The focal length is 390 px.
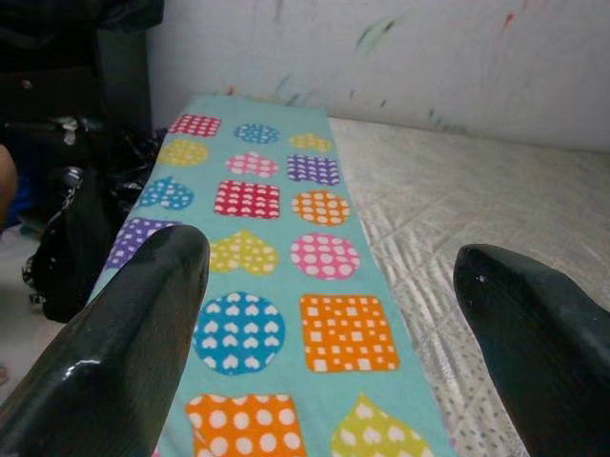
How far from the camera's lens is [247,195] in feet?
2.65

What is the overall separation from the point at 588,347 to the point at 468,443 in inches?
19.38

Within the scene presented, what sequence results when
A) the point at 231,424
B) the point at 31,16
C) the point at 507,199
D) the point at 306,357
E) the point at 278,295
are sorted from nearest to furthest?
the point at 231,424 → the point at 306,357 → the point at 278,295 → the point at 31,16 → the point at 507,199

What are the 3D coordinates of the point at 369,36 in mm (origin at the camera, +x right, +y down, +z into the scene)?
(191, -604, 1208)

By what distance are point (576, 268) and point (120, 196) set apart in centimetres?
100.8

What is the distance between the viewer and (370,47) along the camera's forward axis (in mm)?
1225

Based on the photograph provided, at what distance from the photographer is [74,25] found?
79.3 cm

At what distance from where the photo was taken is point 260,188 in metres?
0.84

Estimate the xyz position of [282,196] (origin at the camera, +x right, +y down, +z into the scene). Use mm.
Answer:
(-57, -65, 829)

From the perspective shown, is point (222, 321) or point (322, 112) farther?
point (322, 112)

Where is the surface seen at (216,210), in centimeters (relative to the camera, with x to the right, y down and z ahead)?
(-18.1, -3.1, 74.8)

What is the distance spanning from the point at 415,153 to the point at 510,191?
28.7cm

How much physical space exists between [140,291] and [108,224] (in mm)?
874

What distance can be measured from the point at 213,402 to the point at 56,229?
66.9cm

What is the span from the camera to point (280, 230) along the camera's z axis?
73.3 centimetres

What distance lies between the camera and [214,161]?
2.951 ft

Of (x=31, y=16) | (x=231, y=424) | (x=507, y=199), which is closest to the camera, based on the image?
(x=231, y=424)

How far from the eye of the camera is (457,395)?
51.0cm

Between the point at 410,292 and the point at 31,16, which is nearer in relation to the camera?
the point at 410,292

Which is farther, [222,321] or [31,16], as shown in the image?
[31,16]

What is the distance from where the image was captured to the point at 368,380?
1.646 ft

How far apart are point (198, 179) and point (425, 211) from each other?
51.7 cm

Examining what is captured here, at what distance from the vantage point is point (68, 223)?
79.9cm
